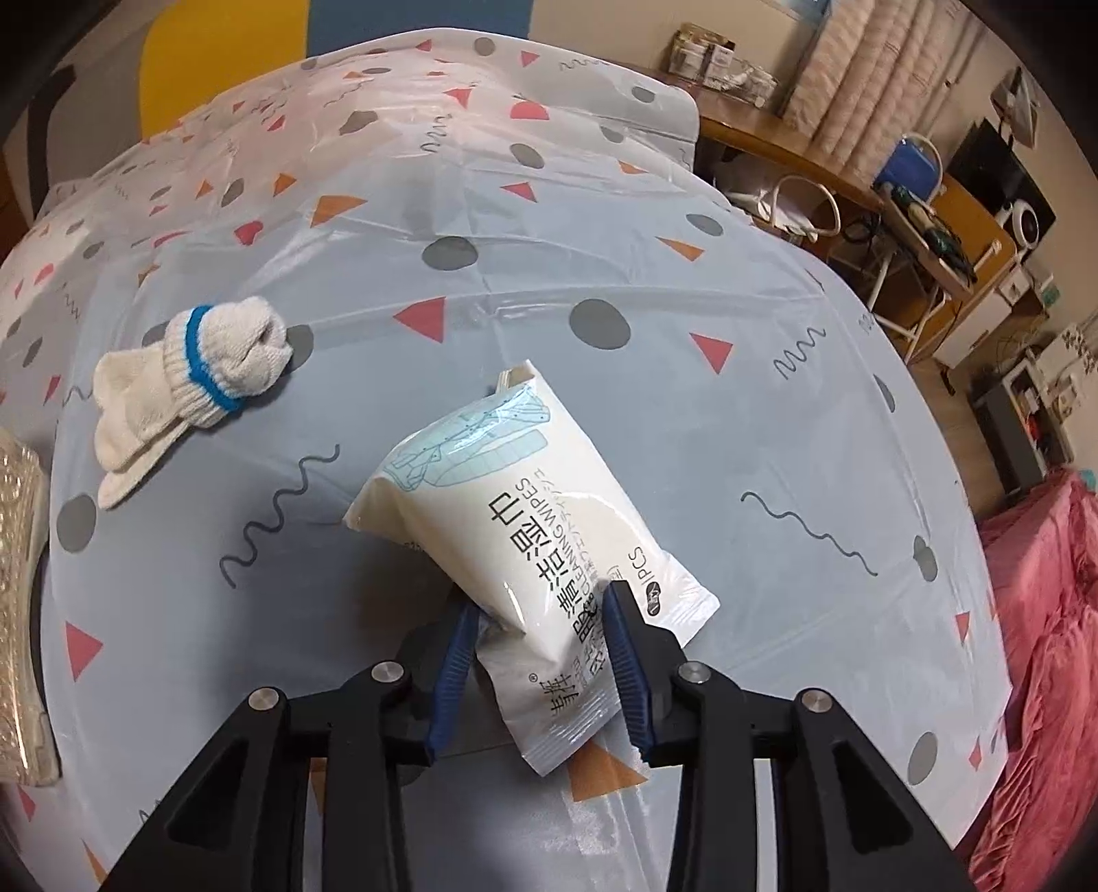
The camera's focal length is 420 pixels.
- the pale blue shirt drawing seen at [478, 441] length (millimetres): 50
- camera range to the pale blue shirt drawing seen at [478, 441] (millimetres): 116
